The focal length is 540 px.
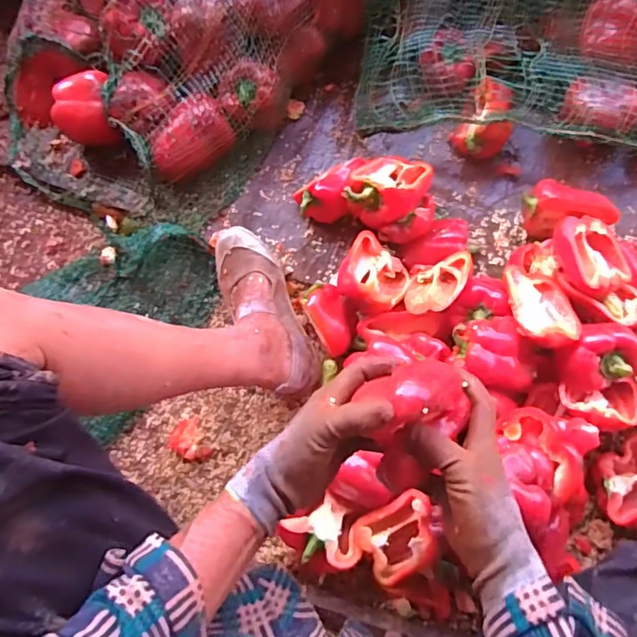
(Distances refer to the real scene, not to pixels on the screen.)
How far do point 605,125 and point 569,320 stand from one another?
283mm

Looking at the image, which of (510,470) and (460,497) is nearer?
(460,497)

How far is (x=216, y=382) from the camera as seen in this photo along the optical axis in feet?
1.98

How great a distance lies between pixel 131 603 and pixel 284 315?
15.85 inches

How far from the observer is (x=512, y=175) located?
30.24 inches

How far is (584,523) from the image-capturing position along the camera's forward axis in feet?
2.19

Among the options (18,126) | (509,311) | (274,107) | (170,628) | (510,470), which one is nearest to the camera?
(170,628)

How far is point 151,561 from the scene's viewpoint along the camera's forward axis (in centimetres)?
38.9

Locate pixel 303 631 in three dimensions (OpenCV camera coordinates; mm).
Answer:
(-9, 230, 427)

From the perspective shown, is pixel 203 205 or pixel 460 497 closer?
pixel 460 497

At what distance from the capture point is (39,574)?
1.267ft

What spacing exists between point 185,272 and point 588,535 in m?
0.64

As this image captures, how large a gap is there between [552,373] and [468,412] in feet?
0.77

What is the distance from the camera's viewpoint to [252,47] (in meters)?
0.72

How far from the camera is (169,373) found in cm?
53.1

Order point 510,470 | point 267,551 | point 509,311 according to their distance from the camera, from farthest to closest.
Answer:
point 267,551
point 509,311
point 510,470

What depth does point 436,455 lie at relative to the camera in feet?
1.40

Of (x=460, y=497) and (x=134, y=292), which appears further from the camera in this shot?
(x=134, y=292)

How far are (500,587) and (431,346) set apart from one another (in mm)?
293

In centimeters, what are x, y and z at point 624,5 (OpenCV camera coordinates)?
(39.8, -40.7, 63.4)

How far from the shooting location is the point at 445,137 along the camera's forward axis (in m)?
0.80

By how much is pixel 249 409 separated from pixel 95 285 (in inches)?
11.53

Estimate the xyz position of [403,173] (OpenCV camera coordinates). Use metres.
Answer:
(0.120, -0.203, 0.729)
